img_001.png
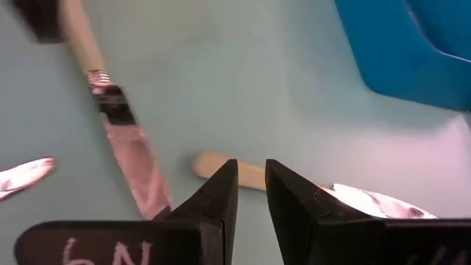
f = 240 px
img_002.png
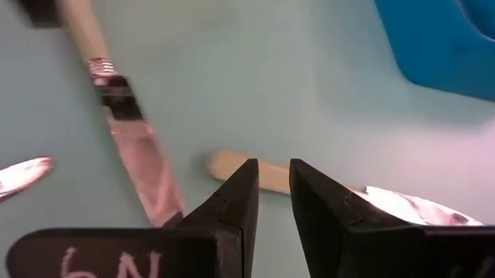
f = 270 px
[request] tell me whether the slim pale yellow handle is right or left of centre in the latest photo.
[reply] left
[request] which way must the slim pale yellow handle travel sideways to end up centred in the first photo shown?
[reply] right
